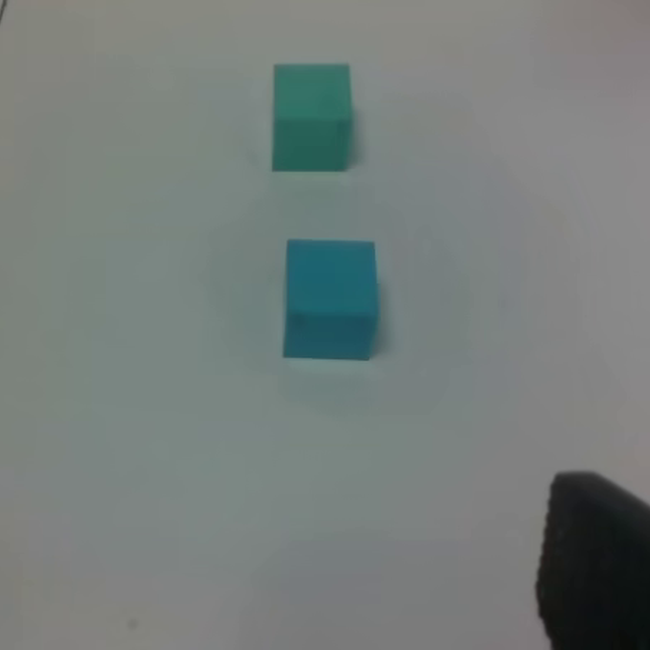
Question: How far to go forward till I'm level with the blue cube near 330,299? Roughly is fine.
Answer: 25 centimeters

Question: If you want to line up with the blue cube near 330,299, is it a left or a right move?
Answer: Right

